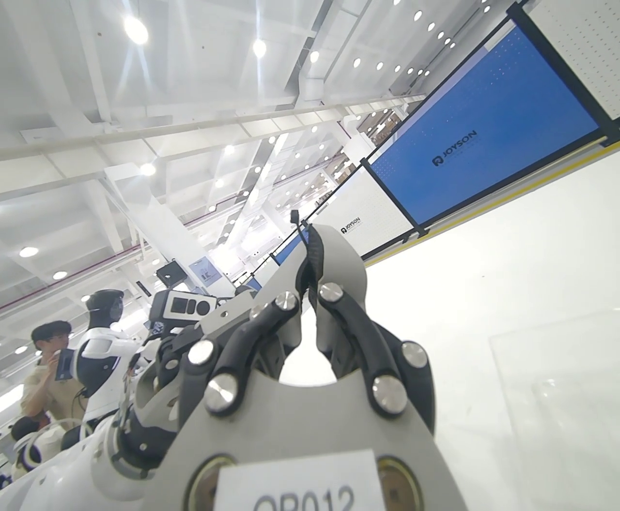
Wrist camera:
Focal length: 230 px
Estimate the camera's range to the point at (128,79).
479.5 cm.
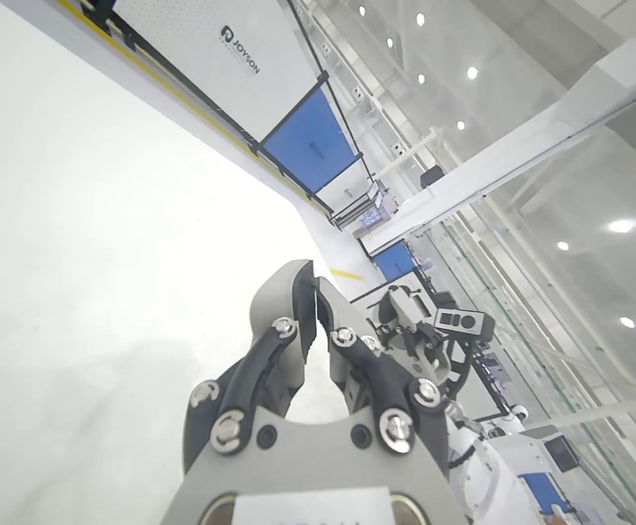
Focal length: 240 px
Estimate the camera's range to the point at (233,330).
26.7 cm.
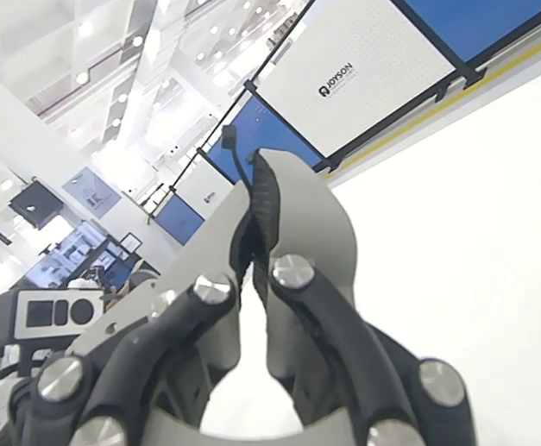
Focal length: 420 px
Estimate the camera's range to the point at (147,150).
866.0 cm.
